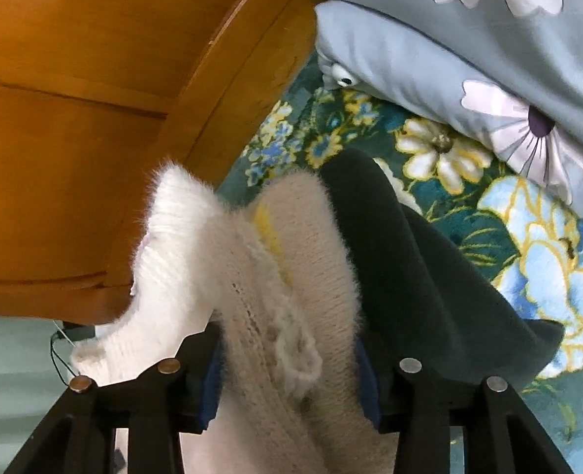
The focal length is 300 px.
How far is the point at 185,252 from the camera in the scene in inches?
5.61

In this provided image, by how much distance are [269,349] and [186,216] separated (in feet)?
0.264

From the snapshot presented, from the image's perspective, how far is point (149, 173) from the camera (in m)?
0.326

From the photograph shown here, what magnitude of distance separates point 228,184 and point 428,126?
0.267 metres

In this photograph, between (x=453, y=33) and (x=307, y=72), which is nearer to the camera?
(x=453, y=33)

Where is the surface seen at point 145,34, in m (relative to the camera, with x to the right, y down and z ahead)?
(-0.127, -0.177, 0.200)

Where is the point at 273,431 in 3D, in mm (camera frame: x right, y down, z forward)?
(-6, 66, 87)

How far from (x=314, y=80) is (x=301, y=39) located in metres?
0.054

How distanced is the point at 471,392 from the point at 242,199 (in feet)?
1.155

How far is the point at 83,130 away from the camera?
22.9 centimetres

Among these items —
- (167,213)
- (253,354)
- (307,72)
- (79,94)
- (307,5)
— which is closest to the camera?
(253,354)

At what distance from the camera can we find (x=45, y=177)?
0.229 meters

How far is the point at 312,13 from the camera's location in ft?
0.916

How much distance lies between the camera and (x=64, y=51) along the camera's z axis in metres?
0.161

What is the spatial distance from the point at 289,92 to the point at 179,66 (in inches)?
5.76

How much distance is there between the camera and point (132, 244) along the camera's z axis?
1.286ft

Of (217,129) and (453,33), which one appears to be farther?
(217,129)

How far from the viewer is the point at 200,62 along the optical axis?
0.259 m

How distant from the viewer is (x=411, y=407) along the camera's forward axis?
0.061 m

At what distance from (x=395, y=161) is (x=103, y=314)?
0.524 m

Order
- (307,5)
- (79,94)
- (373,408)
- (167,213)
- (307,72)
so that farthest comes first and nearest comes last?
(307,72), (307,5), (79,94), (167,213), (373,408)

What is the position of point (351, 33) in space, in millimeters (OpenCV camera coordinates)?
(53, -175, 215)

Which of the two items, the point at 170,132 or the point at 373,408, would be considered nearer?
the point at 373,408
